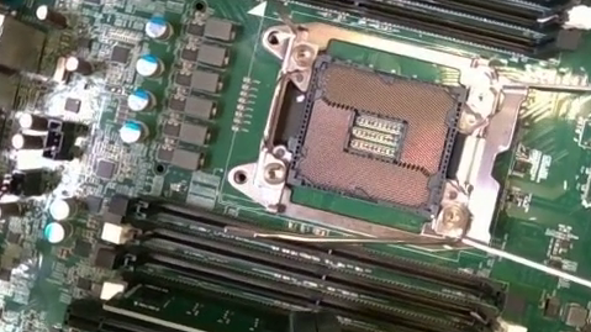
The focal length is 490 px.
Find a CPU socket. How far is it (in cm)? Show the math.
Location: (409, 146)
Endpoints: (271, 109), (494, 165)
Apparent size = √((494 − 271)² + (165 − 109)²) = 230 px
Physical size ≈ 8.5 cm
Depth = focal length × physical size ÷ apparent size = 490 × 8.5 ÷ 230 = 18.1 cm
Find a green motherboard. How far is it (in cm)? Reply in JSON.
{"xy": [579, 183], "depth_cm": 18.6}
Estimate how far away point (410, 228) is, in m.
0.188
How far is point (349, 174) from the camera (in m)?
0.188
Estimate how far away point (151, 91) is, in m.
0.194
